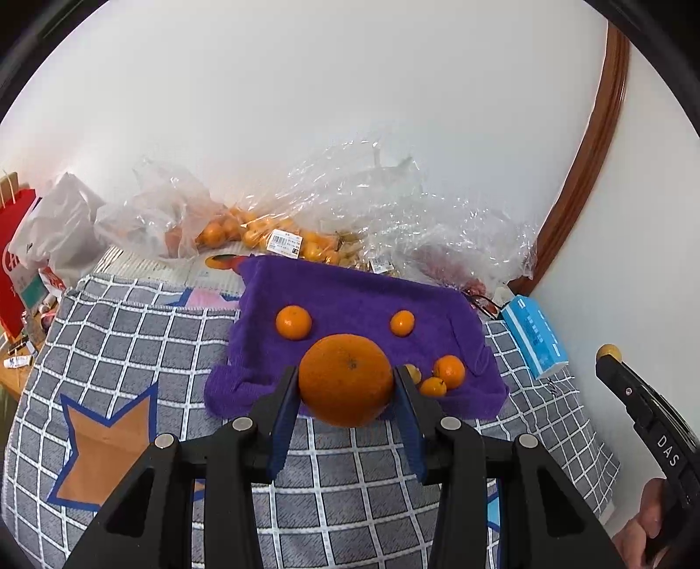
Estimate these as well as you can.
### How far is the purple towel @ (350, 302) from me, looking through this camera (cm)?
Roughly 38.6 cm.

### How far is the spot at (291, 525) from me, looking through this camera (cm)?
Roughly 16.3 cm.

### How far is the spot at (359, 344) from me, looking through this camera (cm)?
Roughly 11.2 cm.

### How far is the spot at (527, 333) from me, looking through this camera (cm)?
Roughly 40.4 cm.

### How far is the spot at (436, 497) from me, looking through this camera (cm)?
Roughly 21.0 cm.

